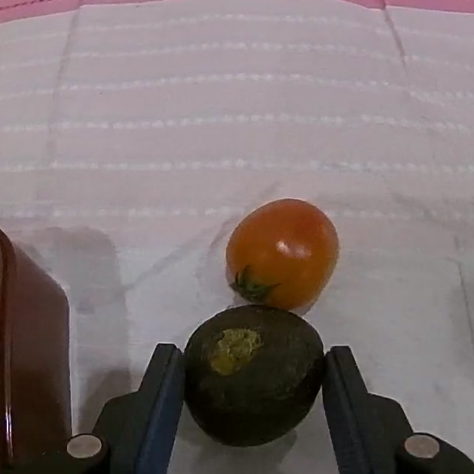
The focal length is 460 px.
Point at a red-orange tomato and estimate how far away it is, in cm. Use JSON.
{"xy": [280, 256], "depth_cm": 12.7}
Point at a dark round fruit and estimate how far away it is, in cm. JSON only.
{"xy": [255, 362], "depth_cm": 10.9}
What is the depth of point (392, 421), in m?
0.086
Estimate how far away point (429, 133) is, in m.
0.179
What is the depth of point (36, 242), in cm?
15.4
